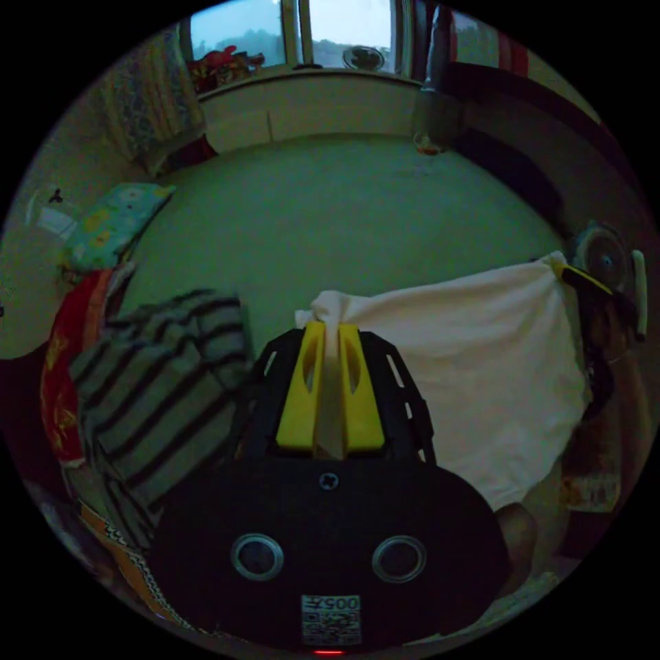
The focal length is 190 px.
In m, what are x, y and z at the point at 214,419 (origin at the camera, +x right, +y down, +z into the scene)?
(-0.145, 0.100, 0.196)

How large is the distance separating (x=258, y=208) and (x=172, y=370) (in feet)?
1.73

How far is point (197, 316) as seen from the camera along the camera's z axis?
23.6 cm

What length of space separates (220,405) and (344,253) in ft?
1.22

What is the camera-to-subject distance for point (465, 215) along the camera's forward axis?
0.48 meters

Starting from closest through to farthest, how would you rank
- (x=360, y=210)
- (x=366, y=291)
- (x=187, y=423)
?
(x=187, y=423)
(x=366, y=291)
(x=360, y=210)

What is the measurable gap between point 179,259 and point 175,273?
0.190ft

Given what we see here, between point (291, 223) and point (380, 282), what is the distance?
288mm

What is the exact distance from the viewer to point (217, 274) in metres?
0.39

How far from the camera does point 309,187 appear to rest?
1.741 ft

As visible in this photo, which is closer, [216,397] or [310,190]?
[216,397]

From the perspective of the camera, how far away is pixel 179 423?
0.580ft

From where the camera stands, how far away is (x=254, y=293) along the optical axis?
0.37 meters

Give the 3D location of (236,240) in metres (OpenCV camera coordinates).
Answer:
(-0.253, -0.252, 0.431)

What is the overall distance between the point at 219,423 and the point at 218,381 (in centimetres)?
5.2

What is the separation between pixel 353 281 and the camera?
1.222 ft

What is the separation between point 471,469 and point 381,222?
579 mm

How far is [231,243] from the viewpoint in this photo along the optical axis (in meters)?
0.43

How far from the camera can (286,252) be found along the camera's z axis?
1.332 feet

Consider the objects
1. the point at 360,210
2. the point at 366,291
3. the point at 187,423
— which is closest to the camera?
the point at 187,423

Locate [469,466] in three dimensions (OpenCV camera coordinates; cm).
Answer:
(22.9, 21.8, 23.1)

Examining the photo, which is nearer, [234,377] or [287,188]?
[234,377]

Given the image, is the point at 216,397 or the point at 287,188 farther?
the point at 287,188
